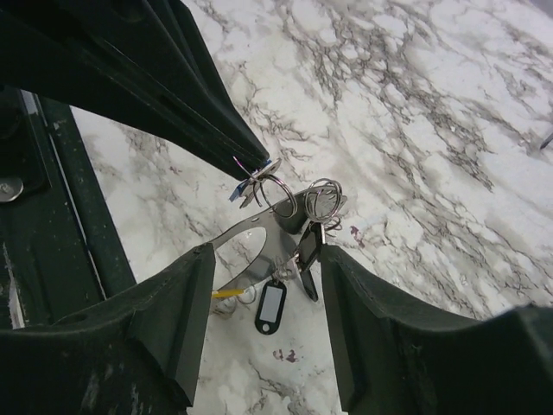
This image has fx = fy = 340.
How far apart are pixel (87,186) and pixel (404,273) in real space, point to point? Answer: 13.2 inches
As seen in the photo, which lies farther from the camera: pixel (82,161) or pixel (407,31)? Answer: pixel (407,31)
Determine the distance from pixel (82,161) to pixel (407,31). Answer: 18.7 inches
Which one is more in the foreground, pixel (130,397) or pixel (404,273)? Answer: pixel (130,397)
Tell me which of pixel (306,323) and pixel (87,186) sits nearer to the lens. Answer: pixel (306,323)
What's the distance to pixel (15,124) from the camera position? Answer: 14.2 inches
